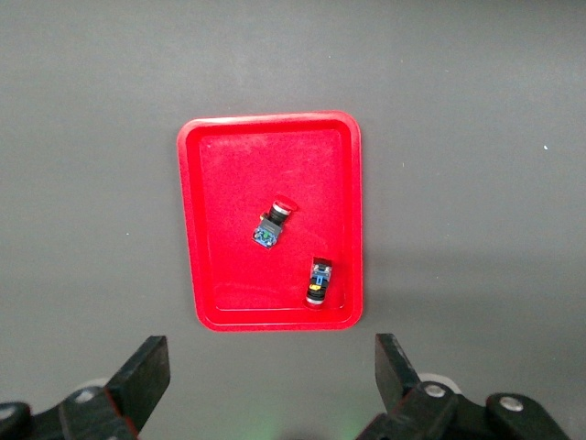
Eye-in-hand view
The off-center distance of the red tray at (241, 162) from the gripper centerline is 3 inches to the left.
